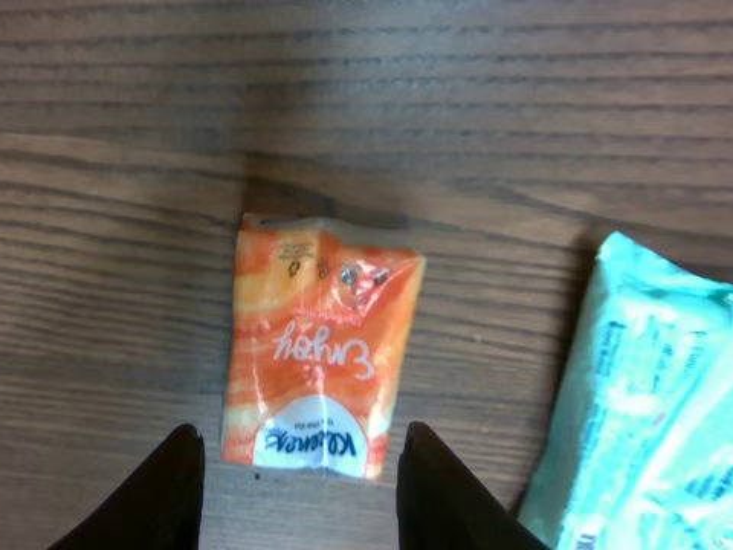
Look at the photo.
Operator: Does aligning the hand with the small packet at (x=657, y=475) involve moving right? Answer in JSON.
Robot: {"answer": true}
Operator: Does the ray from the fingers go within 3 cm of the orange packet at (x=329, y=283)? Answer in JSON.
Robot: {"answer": true}
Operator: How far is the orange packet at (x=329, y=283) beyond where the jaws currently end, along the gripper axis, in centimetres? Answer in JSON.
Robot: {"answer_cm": 4.6}
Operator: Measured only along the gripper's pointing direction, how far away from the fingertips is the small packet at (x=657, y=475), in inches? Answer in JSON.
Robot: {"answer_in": 1.6}
